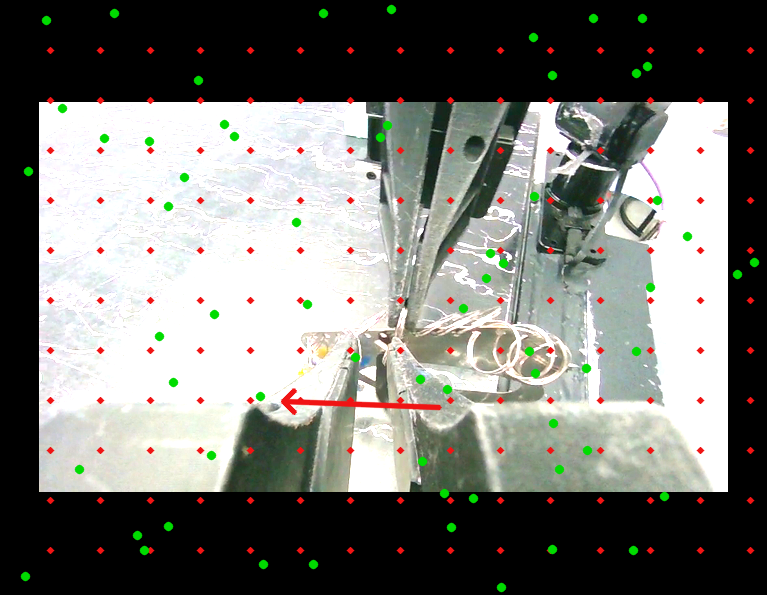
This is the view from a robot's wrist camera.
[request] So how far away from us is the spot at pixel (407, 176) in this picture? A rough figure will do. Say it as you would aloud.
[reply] fourteen centimetres
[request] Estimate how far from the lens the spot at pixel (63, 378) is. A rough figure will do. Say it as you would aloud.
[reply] twenty-nine centimetres
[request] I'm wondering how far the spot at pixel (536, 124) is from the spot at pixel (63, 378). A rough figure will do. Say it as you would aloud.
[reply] sixty-seven centimetres
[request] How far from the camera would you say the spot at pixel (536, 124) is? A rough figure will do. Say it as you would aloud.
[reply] fifty-four centimetres
